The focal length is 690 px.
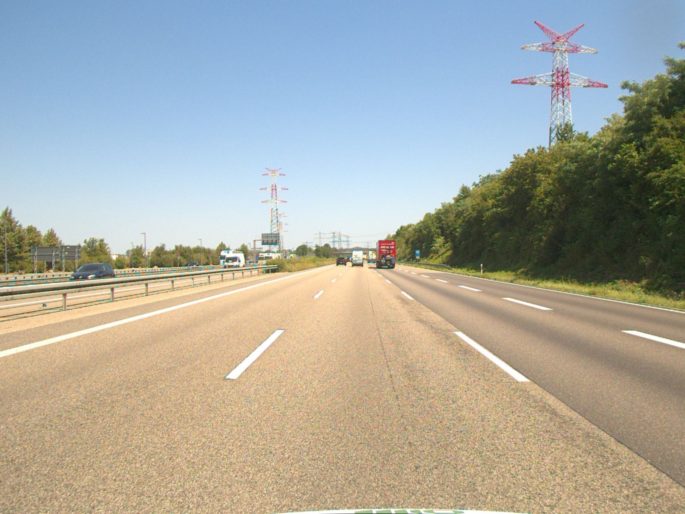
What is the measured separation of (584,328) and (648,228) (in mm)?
22303

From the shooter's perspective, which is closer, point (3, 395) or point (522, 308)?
point (3, 395)

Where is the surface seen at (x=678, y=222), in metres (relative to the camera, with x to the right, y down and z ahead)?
(15.51, -1.52, 31.22)

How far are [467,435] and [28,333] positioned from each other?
11.0m

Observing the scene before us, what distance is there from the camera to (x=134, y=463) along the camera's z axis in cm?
537

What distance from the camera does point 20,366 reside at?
10.2 metres

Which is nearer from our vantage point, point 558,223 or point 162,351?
point 162,351

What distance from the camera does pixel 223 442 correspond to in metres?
5.91

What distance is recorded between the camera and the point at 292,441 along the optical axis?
19.5ft

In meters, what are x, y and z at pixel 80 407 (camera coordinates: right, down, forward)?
(-2.74, 1.50, 7.38)

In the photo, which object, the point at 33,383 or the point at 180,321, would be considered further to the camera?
the point at 180,321

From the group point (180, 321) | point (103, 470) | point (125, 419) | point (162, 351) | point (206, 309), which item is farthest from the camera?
point (206, 309)

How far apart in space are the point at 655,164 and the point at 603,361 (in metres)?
26.9

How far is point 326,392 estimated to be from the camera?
322 inches

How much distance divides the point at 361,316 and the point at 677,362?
9.66m

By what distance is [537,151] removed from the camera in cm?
6513

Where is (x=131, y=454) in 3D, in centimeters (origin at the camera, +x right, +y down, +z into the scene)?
(-169, 150, 562)

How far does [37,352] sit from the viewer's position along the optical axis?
38.1 feet

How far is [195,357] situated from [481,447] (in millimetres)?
6308

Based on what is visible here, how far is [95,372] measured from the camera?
31.3 feet

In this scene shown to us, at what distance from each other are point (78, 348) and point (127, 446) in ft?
22.7

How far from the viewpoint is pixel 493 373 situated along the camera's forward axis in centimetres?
944

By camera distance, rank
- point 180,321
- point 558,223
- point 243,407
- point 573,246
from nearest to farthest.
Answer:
point 243,407 → point 180,321 → point 573,246 → point 558,223
